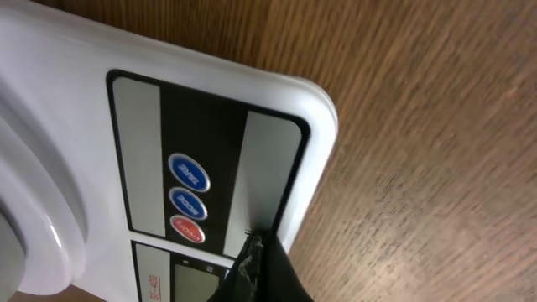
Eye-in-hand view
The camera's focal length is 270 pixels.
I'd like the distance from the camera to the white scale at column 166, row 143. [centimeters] 8.1 cm
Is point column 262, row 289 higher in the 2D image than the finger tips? no
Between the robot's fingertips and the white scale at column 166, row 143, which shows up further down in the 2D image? the robot's fingertips
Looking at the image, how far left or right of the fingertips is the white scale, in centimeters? 3.0 cm left
